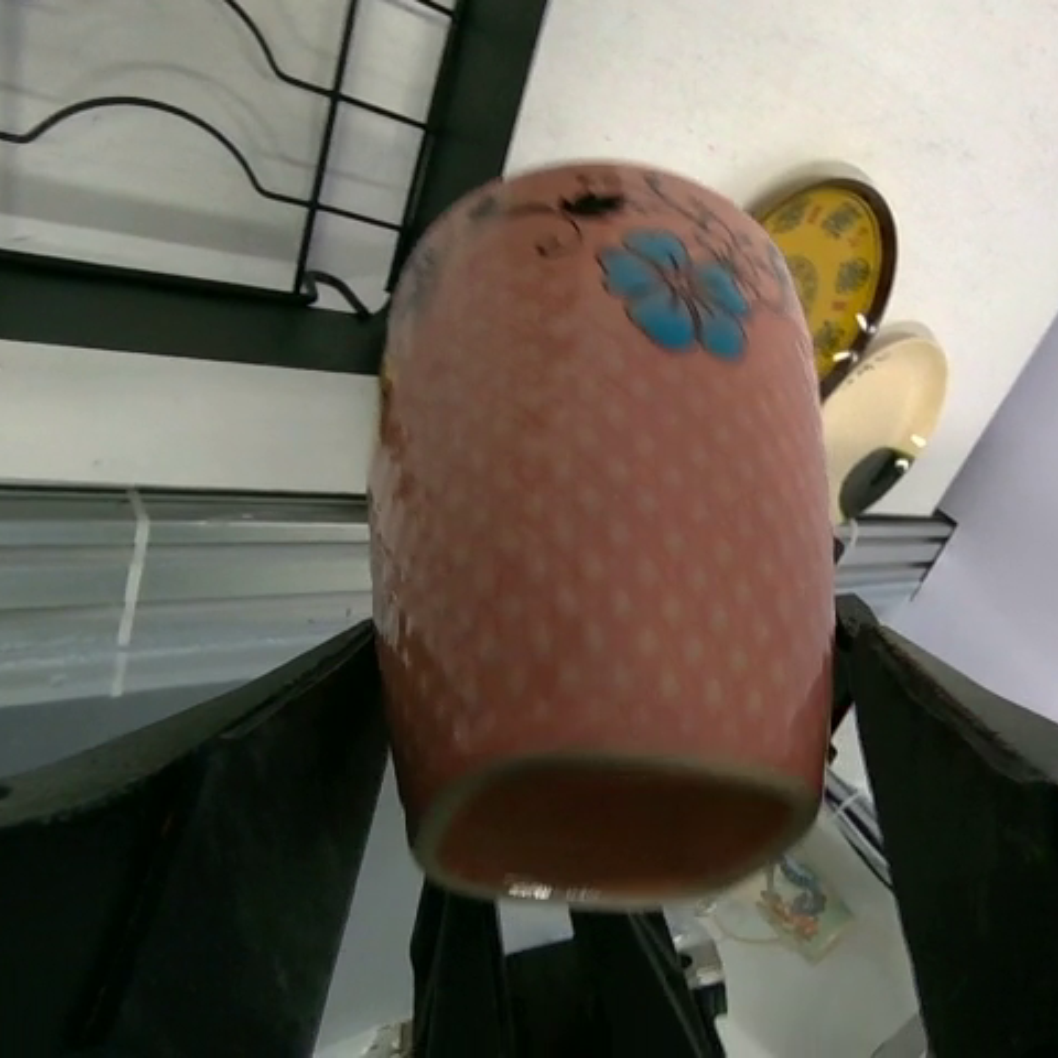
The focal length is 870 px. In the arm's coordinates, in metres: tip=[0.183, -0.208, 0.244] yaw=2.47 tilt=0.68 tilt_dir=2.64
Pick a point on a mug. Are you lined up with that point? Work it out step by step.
Mug: at (602, 527)
Where the gripper would land, going straight down: (202, 194)
Gap right in the picture ≈ -0.015 m (measured parallel to the ground, though from here the point appears right of the landing spot)
Gap up in the picture ≈ 0.049 m (measured parallel to the ground, though from here the point appears below the landing spot)
Picture right, in the arm's axes = (cos(yaw), sin(yaw)) = (cos(2.47), sin(2.47)) = (-0.783, 0.622)
Picture up, in the arm's axes = (-sin(yaw), cos(yaw)) = (-0.622, -0.783)
Move = gap right * picture right + gap up * picture up = -0.015 * (-0.783, 0.622) + 0.049 * (-0.622, -0.783) = (-0.019, -0.048) m
Target = tip + move = (0.183, -0.208) + (-0.019, -0.048) = (0.164, -0.256) m
Distance to move = sqrt((-0.019)^2 + (-0.048)^2) = 0.052 m
Lined up (within 0.02 m)? 0.052 >= 0.02, so no
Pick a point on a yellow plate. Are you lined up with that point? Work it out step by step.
Yellow plate: at (832, 225)
Where the gripper would land, going straight down: (202, 194)
Gap right in the picture ≈ 0.302 m
Gap up in the picture ≈ -0.089 m
Picture right, in the arm's axes = (cos(yaw), sin(yaw)) = (cos(2.47), sin(2.47)) = (-0.783, 0.622)
Picture up, in the arm's axes = (-sin(yaw), cos(yaw)) = (-0.622, -0.783)
Move = gap right * picture right + gap up * picture up = 0.302 * (-0.783, 0.622) + (-0.089) * (-0.622, -0.783) = (-0.181, 0.258) m
Target = tip + move = (0.183, -0.208) + (-0.181, 0.258) = (0.002, 0.050) m
Distance to move = sqrt((-0.181)^2 + 0.258^2) = 0.315 m
Lined up (within 0.02 m)? 0.315 >= 0.02, so no
